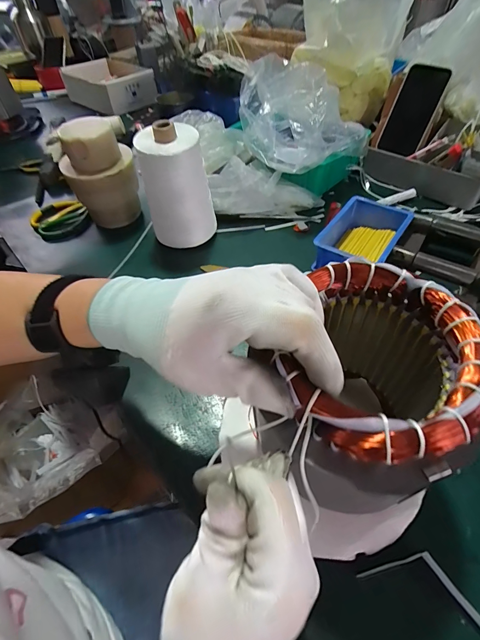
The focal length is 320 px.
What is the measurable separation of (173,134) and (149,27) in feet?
3.629

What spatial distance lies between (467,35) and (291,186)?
383mm

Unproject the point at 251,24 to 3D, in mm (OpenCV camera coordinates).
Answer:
(34, -903, 980)

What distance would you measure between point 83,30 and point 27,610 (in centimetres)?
160.2

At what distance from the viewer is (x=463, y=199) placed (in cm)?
58.4

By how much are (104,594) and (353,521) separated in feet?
1.104

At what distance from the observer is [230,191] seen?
1.770ft

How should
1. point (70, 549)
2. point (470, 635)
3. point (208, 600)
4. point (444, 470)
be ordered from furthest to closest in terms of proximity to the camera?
point (70, 549), point (470, 635), point (444, 470), point (208, 600)

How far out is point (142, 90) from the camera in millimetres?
938

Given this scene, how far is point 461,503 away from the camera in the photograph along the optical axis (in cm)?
28.7

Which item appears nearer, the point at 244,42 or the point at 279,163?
the point at 279,163

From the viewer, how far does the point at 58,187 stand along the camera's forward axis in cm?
68.7

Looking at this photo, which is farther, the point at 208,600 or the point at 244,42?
the point at 244,42

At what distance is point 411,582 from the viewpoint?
0.827 feet

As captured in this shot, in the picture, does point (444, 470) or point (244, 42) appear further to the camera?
point (244, 42)

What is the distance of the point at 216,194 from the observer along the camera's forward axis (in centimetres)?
55.8

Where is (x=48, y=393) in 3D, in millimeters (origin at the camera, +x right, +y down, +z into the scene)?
(-486, 186, 813)

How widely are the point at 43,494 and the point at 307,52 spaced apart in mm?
1029

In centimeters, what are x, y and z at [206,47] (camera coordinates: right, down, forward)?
(-10.4, -85.2, 100.2)

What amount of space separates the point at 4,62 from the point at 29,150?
51.9 centimetres

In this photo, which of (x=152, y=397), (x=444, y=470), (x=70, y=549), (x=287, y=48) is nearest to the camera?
(x=444, y=470)

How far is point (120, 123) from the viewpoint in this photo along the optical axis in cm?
78.9

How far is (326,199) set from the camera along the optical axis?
617 millimetres
